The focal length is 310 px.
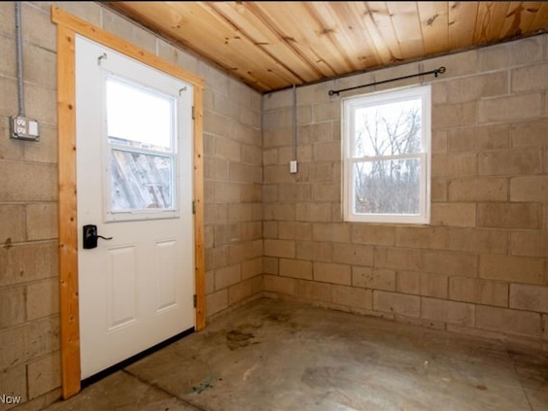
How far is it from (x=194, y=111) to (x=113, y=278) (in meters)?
1.50

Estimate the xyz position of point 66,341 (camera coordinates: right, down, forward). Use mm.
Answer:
(-1234, 809, 1877)

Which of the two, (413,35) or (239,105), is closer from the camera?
(413,35)

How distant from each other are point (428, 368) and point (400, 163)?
67.0 inches

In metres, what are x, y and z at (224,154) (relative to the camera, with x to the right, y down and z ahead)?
(-0.48, -0.51, 3.10)

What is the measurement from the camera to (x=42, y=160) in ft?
5.87

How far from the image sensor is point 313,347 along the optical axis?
8.06 ft

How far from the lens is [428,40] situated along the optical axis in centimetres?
243

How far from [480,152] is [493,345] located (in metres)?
1.54

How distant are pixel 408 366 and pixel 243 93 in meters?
2.88

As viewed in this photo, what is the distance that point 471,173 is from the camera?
8.40 feet

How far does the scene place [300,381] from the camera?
2010 millimetres

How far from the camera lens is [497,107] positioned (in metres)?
2.47

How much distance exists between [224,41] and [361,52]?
1.14m

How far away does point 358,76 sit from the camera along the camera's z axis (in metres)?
3.05

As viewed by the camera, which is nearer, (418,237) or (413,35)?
(413,35)

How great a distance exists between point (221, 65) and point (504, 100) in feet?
7.95

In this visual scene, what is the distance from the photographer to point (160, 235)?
247cm

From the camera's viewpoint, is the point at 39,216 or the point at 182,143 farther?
the point at 182,143

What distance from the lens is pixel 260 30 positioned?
2290 mm

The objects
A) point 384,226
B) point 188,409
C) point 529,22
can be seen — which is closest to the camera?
point 188,409

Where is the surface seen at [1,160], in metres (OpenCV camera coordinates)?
(-1.42, -0.23, 1.65)

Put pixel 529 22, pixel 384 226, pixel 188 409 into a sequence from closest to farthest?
pixel 188 409 → pixel 529 22 → pixel 384 226
